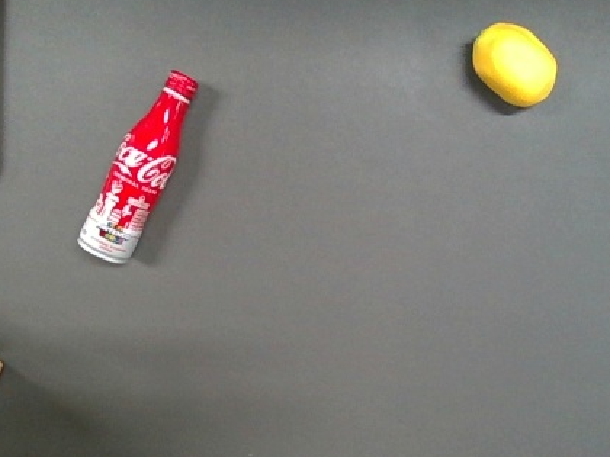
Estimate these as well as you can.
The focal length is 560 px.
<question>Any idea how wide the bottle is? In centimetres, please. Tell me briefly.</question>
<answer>That'd be about 5.1 cm.</answer>
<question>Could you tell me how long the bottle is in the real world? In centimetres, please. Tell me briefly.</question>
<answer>Somewhere around 18.8 cm.</answer>
